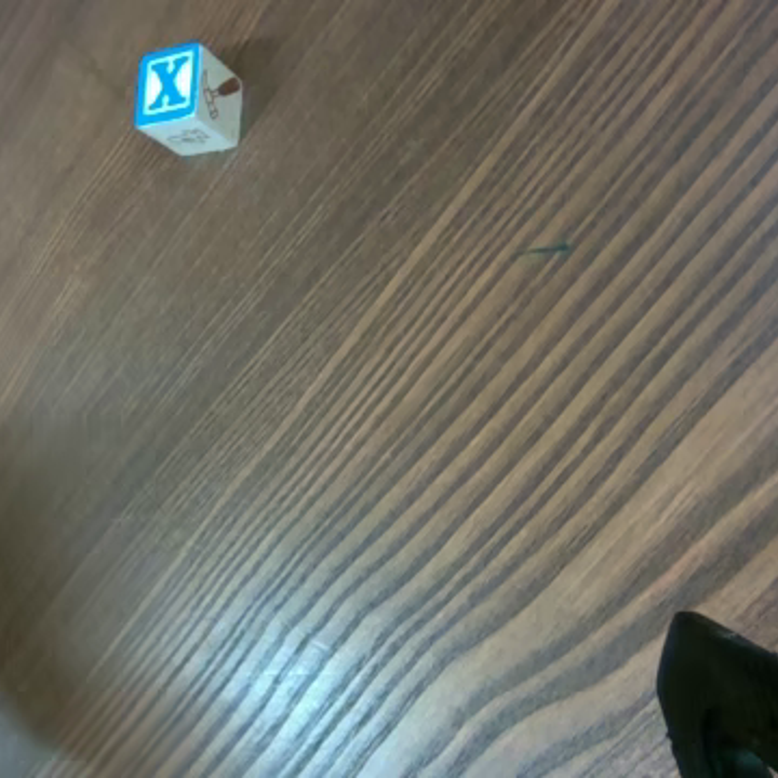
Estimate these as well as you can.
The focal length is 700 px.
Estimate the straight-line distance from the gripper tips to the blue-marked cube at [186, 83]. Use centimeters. 23.0 centimeters
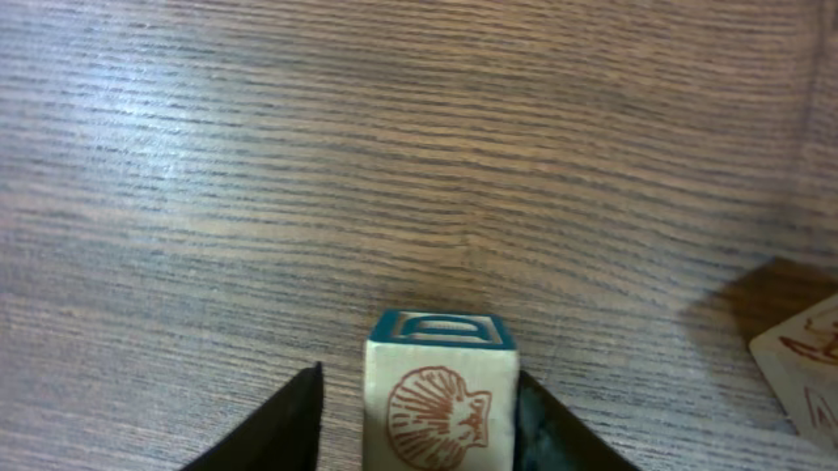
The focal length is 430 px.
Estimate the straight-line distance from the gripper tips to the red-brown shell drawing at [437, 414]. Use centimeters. 1.6 centimeters
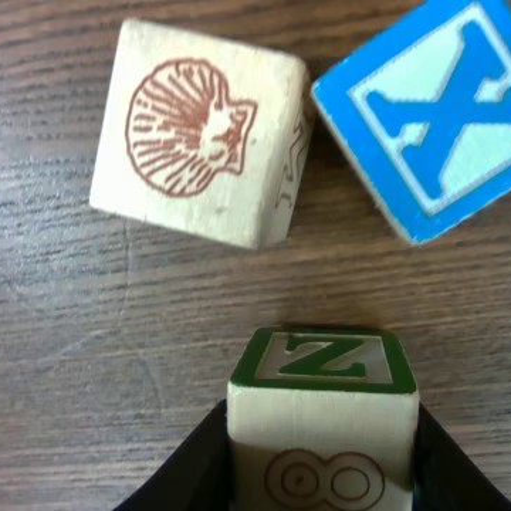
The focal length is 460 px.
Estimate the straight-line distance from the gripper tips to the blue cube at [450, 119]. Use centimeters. 6.4 centimeters
